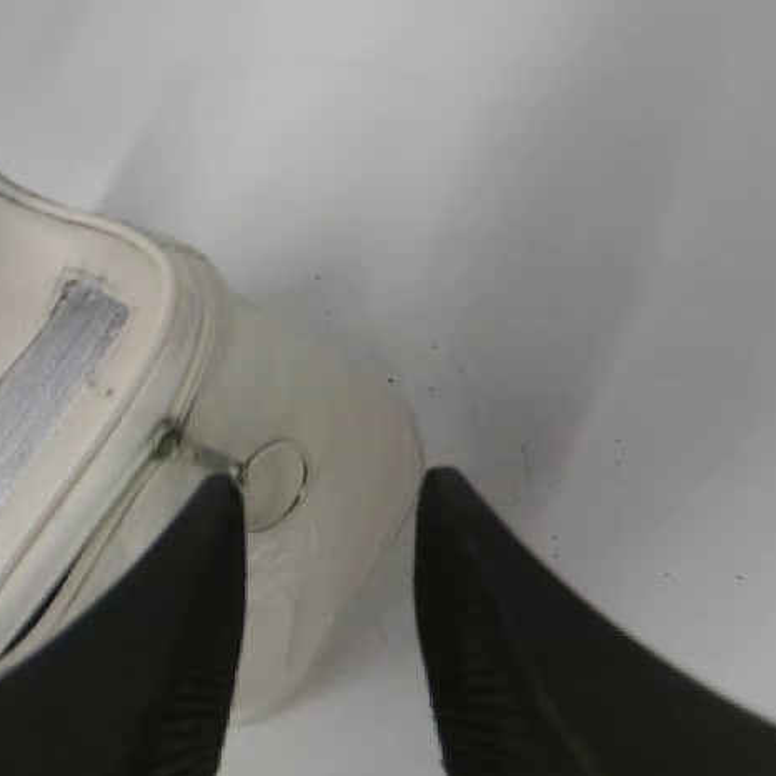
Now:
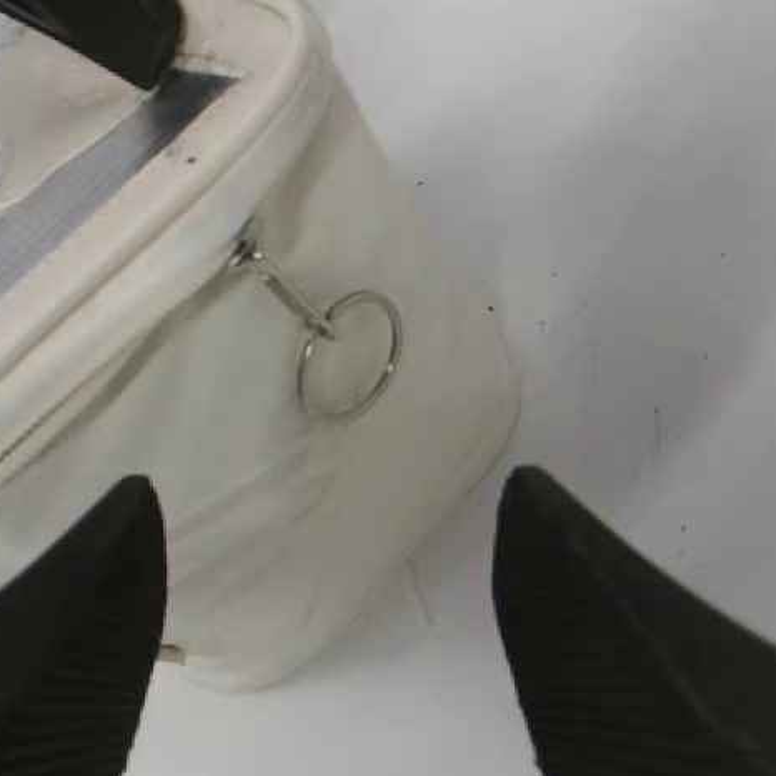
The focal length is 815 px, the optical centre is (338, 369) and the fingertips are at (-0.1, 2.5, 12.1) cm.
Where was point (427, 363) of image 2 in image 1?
[341, 460]
